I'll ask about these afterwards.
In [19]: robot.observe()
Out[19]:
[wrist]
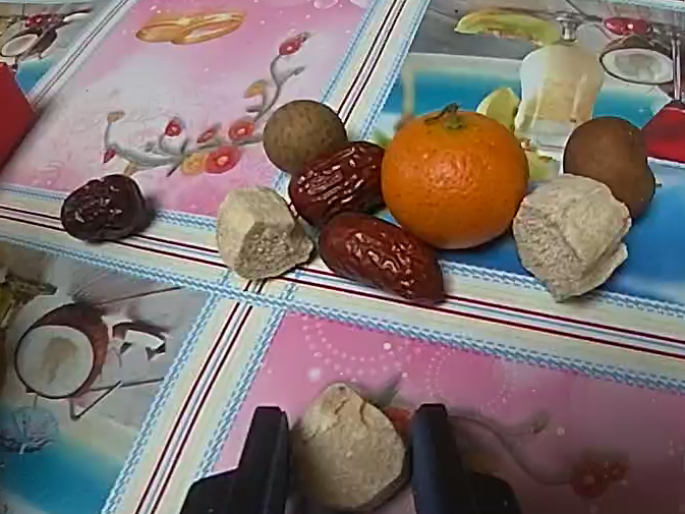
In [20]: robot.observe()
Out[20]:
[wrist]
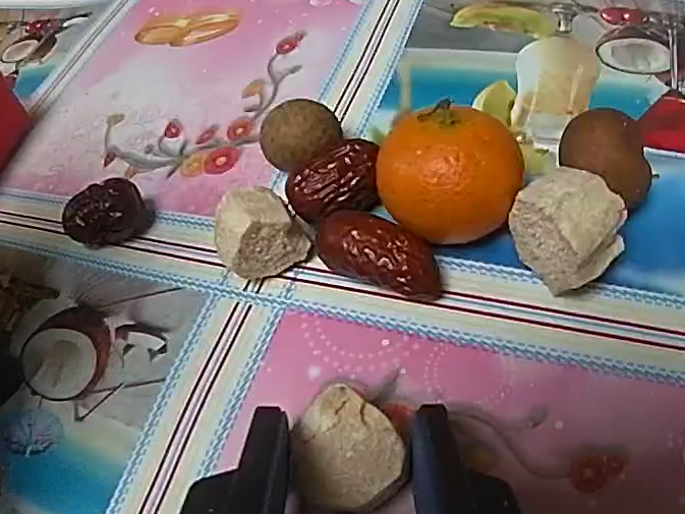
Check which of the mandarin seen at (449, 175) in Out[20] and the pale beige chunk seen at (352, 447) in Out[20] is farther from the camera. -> the mandarin
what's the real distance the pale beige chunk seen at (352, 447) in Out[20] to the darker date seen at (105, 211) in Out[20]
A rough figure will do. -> 4 inches
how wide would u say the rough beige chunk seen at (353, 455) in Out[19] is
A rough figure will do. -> 1 inch
